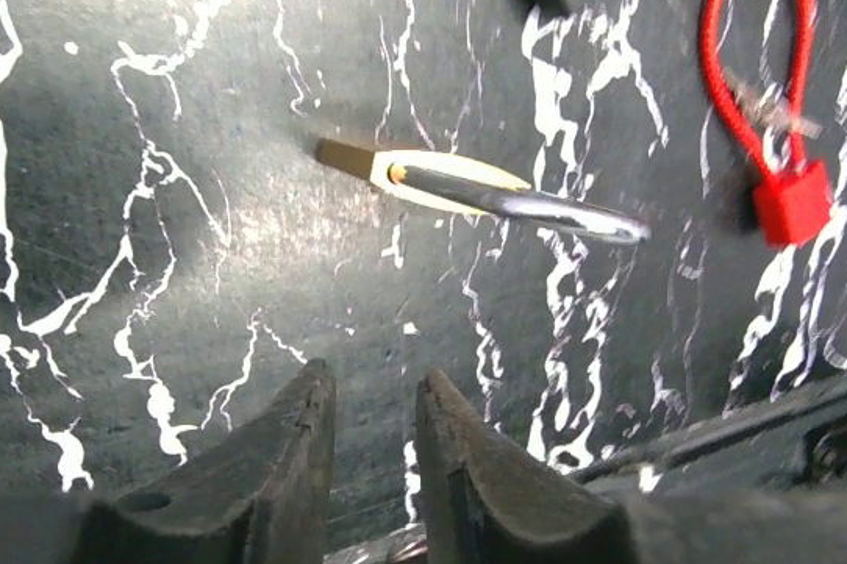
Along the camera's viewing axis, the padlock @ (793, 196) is 31.1 cm out.
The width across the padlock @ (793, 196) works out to 3.7 cm.
